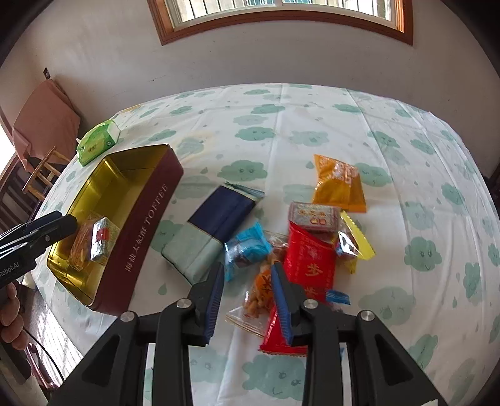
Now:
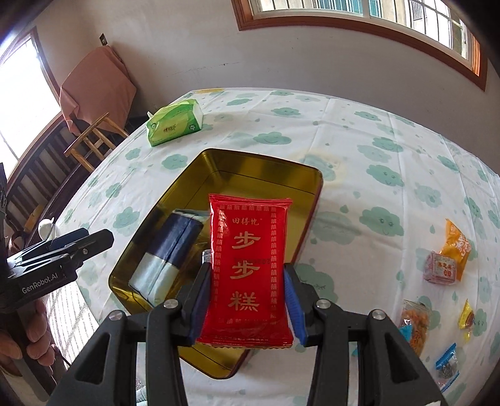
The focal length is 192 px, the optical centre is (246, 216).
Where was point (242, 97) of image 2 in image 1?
[152, 107]
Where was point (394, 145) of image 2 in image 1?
[275, 107]
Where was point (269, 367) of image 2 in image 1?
[141, 311]
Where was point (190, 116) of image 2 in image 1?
[105, 134]
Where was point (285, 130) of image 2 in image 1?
[175, 125]
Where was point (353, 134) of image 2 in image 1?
[233, 110]
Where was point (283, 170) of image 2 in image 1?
[149, 155]
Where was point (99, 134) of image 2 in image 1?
[50, 168]
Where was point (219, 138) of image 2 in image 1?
[126, 146]
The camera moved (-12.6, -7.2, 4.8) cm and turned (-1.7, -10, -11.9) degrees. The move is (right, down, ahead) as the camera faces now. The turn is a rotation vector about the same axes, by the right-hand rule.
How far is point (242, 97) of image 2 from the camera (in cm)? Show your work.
In image 1: (152, 107)
Lens distortion: too large to triangulate
Estimated depth ≈ 48.8 cm
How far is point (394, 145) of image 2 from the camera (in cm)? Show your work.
In image 1: (275, 107)
Lens distortion: too large to triangulate
Estimated depth ≈ 27.7 cm
